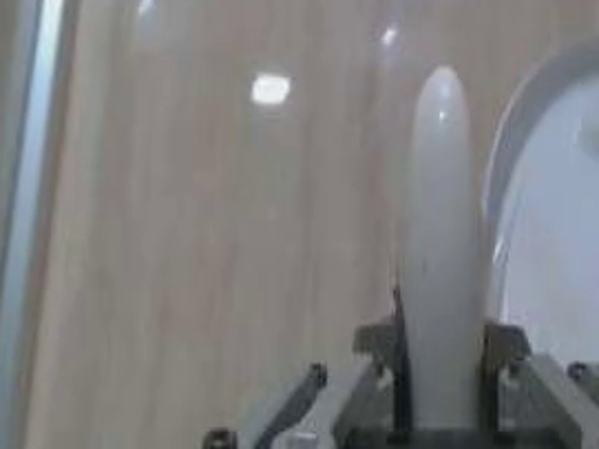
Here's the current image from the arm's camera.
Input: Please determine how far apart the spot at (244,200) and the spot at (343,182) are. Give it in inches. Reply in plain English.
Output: Straight-line distance, the spot at (244,200) to the spot at (343,182): 4.3 inches.
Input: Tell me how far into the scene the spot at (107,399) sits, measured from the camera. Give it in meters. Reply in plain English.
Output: In camera coordinates, the spot at (107,399) has a depth of 0.747 meters.
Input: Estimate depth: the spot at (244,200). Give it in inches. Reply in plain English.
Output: The distance between the lens and the spot at (244,200) is 31.3 inches.
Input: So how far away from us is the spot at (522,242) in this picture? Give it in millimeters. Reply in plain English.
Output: From the viewpoint of this photo, the spot at (522,242) is 539 millimeters away.
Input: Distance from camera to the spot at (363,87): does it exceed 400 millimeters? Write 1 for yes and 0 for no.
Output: 1
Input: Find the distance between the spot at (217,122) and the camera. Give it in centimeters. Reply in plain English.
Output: From where the picture was taken, the spot at (217,122) is about 81.6 centimeters away.
